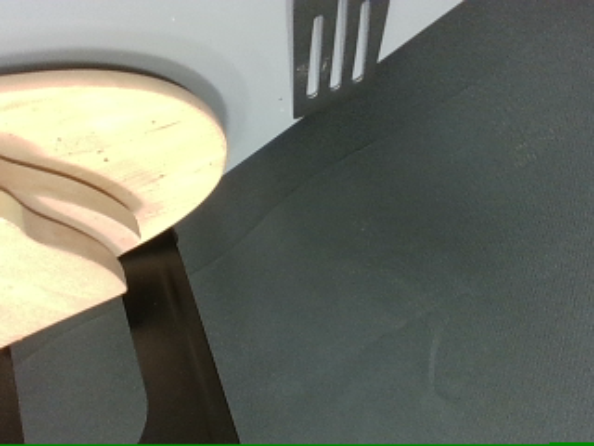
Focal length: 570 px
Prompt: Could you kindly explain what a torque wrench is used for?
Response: A torque wrench is used to tighten a bolt or nut to a chosen amount of turning force.

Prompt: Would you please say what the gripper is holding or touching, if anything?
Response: No gripper can be clearly made out in this view, so I can't tell whether it is holding or touching anything.

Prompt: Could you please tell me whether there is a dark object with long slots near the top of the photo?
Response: Yes, there is.

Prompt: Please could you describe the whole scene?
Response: A light wooden piece with a rounded edge and wavy, layered parts is on the left, above a glossy black object. A dark slotted piece is at the top, lying over a pale grey surface. Much of the rest of the view is a dark, textured surface with a few faint marks.

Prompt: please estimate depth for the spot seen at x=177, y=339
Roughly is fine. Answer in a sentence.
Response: From where the picture was taken, the spot seen at x=177, y=339 is about 10 in away.

